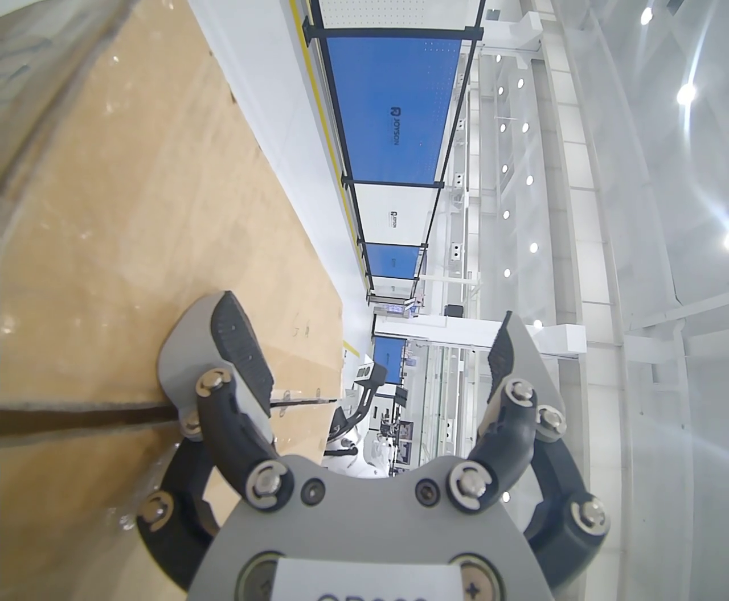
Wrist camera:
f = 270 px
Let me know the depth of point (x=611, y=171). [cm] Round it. Approximately 494 cm.
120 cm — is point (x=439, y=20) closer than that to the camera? Nope.
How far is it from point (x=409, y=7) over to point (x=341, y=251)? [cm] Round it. Approximately 248 cm.
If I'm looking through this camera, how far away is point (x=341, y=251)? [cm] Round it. Approximately 367 cm.
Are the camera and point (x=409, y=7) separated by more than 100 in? Nope.
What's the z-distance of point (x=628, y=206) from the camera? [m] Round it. Approximately 4.65 m.
